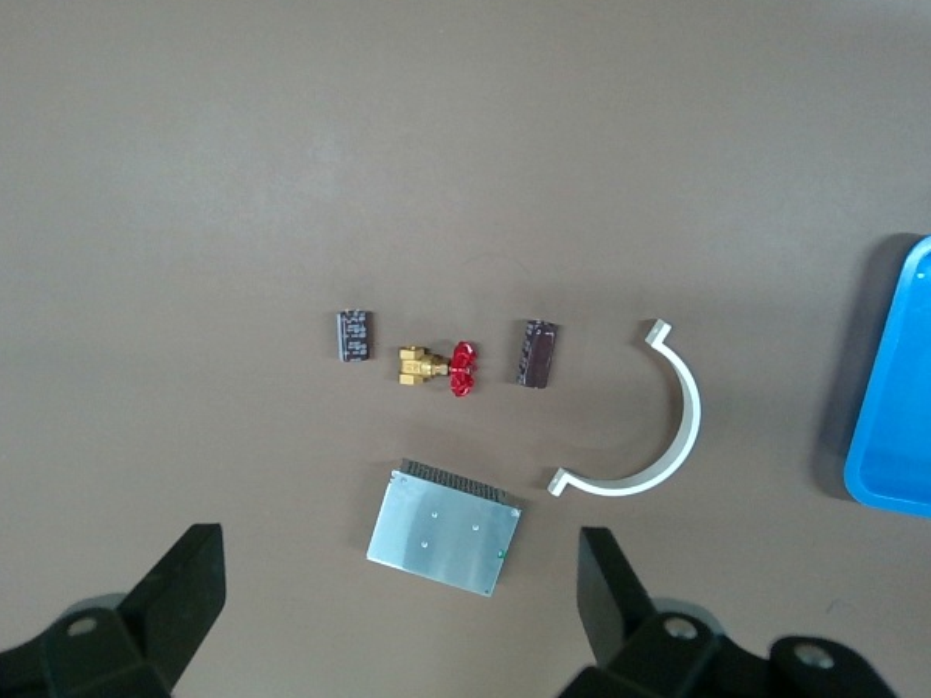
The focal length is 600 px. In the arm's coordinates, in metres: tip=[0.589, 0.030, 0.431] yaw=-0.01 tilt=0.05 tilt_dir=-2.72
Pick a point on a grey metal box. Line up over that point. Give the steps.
Grey metal box: pixel (445, 526)
Spot straight below the gripper: (450, 345)
Error right in the picture ~ -0.007 m
Error up in the picture ~ -0.172 m
Picture right, in the arm's axes = (cos(yaw), sin(yaw)) = (cos(-0.01), sin(-0.01)) = (1.000, -0.010)
Picture up, in the arm's axes = (-sin(yaw), cos(yaw)) = (0.010, 1.000)
Move = error right * picture right + error up * picture up = -0.007 * (1.000, -0.010) + (-0.172) * (0.010, 1.000) = (-0.009, -0.172) m
Target = tip + move = (0.589, 0.030) + (-0.009, -0.172) = (0.580, -0.142) m
Length of the move = sqrt((-0.009)**2 + (-0.172)**2) = 0.172 m
Lined up to begin with (within 0.02 m)? 0.172 >= 0.02, so no
